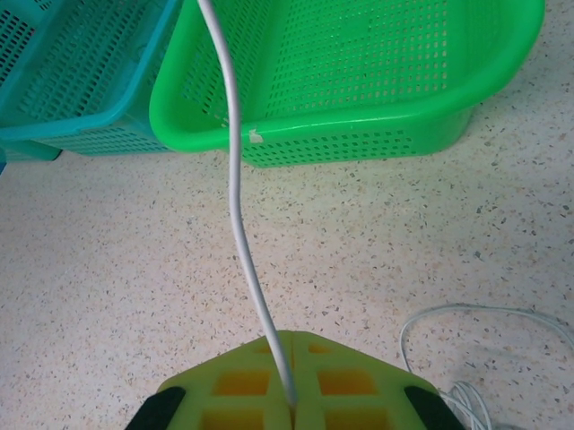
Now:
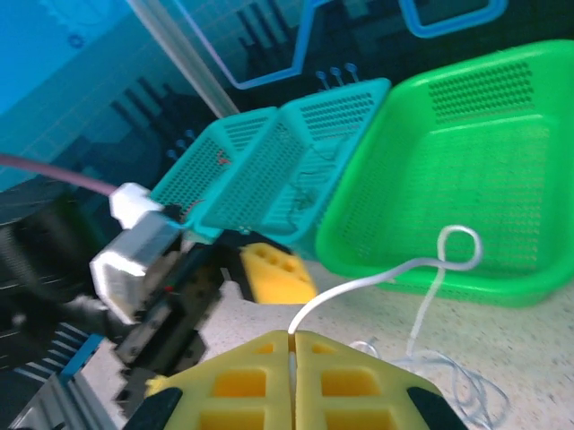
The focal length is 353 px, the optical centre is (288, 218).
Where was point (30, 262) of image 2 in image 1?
moved
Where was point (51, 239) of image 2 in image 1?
moved
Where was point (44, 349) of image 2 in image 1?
moved
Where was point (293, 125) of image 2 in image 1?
out of view
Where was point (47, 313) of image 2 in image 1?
out of view
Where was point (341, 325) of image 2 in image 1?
[215, 226]
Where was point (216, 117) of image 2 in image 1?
out of view
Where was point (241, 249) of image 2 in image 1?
moved
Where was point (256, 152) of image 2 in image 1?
[66, 12]
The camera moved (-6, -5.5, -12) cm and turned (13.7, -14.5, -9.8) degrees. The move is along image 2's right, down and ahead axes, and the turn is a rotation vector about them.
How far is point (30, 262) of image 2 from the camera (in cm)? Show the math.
Same point in image 1: it moved, so can't triangulate
Depth ≈ 22.1 cm
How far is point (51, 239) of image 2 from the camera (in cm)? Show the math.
Same point in image 1: it moved, so can't triangulate
Depth ≈ 22.5 cm
